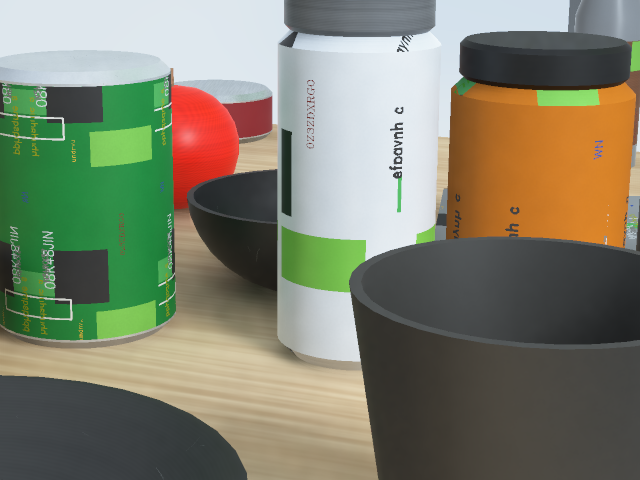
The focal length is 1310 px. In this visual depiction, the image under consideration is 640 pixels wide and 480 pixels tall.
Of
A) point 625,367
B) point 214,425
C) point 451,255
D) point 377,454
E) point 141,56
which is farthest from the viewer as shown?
point 141,56

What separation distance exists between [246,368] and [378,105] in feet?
0.373

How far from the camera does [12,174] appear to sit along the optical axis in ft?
1.656

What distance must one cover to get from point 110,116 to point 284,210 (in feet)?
0.246

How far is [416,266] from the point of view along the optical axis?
35.0 centimetres

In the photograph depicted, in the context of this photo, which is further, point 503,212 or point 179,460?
point 503,212

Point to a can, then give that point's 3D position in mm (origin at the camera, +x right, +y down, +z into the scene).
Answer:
(86,197), at (-89, -16, 501)

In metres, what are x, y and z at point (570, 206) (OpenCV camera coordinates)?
(0.093, -0.012, 0.489)

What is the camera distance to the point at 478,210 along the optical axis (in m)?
0.501

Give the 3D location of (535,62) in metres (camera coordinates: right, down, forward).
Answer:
(0.079, -0.065, 0.479)

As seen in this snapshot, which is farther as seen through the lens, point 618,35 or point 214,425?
point 618,35

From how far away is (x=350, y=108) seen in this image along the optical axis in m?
0.468

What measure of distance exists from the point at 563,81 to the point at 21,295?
0.225 m

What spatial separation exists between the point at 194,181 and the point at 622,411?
45.6cm

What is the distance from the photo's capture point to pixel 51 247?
506mm

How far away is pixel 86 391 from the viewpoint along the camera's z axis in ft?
1.378

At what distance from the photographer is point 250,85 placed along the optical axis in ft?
3.155

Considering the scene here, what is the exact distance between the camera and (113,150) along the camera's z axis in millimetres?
500
